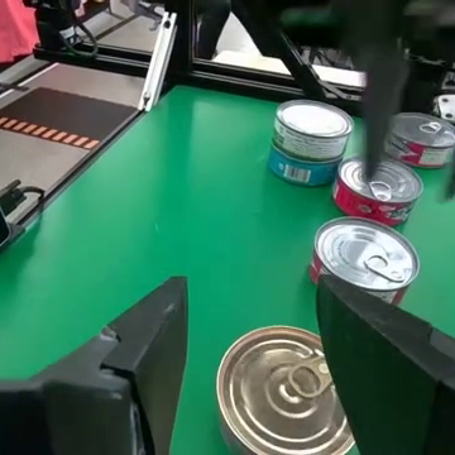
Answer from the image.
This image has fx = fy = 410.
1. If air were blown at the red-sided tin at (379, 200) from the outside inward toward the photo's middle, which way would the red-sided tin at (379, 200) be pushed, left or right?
Left.
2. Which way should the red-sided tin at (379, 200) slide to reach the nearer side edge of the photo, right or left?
Right.
